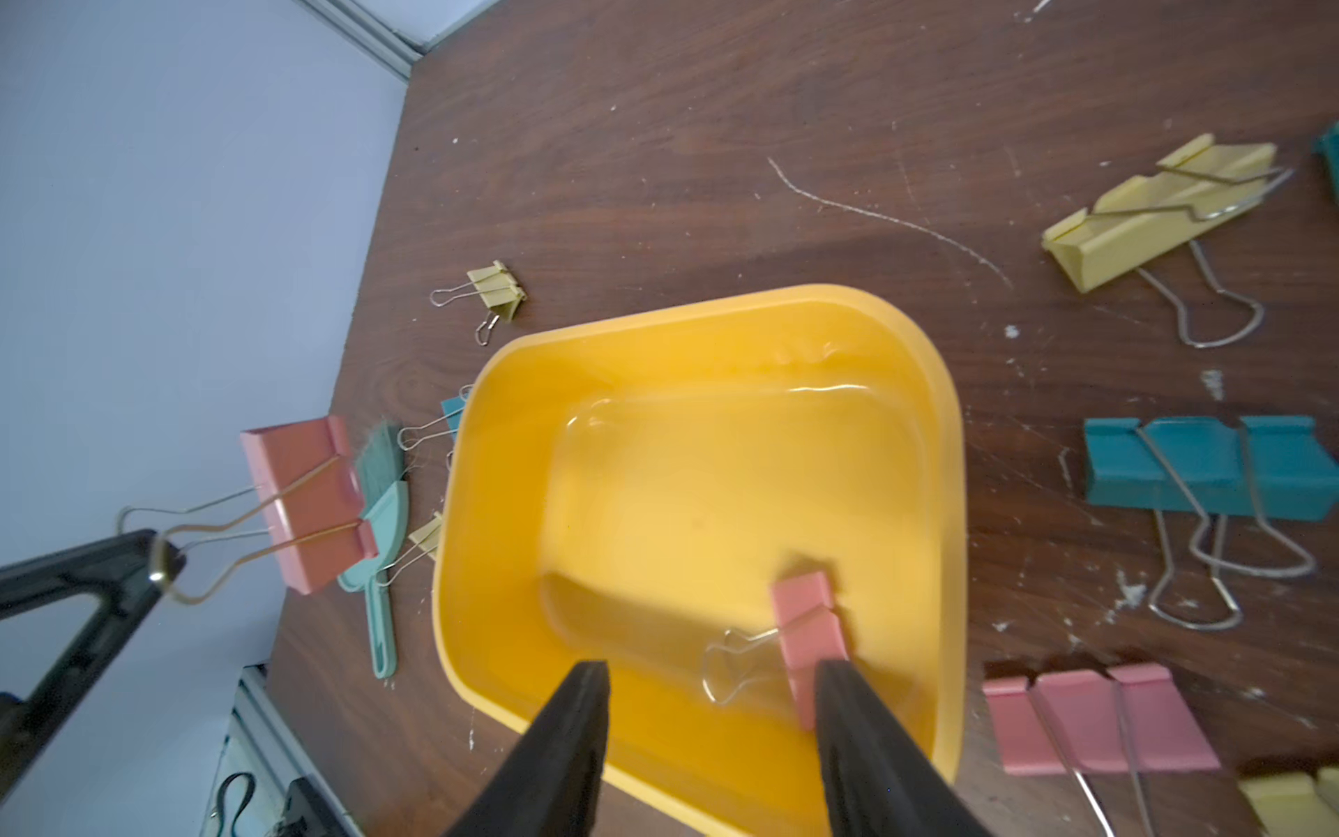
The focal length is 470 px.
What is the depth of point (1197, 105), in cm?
16.6
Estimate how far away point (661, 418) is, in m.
0.266
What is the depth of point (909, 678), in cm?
17.6
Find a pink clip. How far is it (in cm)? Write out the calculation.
Pixel: (290, 448)
Endpoints: (290, 424), (331, 579)
Span in pixels = √((331 - 290)² + (579 - 424)²) = 160 px
Actual span ≈ 5.1 cm
Depth = focal length · actual span / span in pixels = 470 · 5.1 / 160 = 15.0 cm
